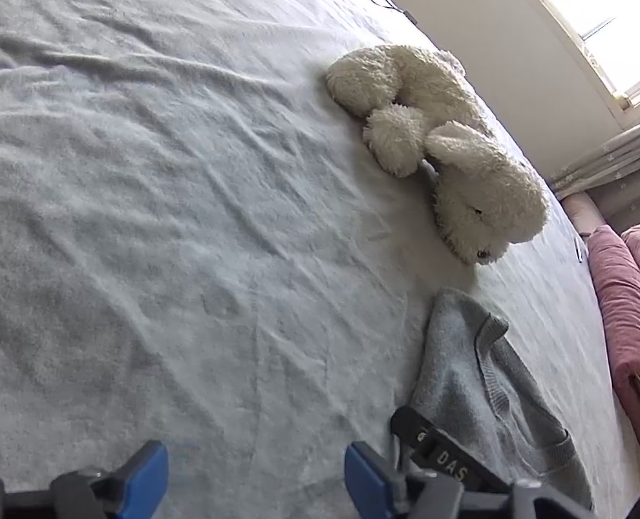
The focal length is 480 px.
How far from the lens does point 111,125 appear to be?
233mm

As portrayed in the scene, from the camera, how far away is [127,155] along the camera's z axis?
0.230 m

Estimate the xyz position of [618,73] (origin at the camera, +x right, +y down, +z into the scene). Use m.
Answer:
(1.556, -1.015, 2.015)

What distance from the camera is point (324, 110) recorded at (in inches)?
16.96

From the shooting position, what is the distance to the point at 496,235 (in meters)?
0.476

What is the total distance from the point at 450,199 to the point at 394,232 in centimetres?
11.0

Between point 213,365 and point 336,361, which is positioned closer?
point 213,365

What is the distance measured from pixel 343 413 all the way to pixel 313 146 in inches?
8.44

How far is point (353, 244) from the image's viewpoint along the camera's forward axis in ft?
1.114

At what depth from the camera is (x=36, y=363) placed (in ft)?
0.479

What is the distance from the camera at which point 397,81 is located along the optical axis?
494 mm

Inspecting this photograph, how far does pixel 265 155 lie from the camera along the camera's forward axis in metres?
0.322

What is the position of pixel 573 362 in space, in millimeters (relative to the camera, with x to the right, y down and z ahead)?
(390, 139, 651)

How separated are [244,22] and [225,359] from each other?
357 millimetres

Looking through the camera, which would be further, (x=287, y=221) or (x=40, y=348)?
(x=287, y=221)

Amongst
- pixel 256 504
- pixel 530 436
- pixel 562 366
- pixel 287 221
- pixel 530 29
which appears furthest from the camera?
pixel 530 29

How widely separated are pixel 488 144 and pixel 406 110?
0.086m

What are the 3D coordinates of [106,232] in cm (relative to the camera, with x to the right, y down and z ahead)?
(-9.2, -1.4, 19.7)

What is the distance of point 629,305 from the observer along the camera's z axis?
36.98 inches

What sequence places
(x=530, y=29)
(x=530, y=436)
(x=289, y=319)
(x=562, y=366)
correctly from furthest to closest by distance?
(x=530, y=29), (x=562, y=366), (x=530, y=436), (x=289, y=319)

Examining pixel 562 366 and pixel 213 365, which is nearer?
pixel 213 365

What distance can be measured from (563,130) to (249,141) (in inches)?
88.88

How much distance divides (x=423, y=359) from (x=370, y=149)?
0.711 feet
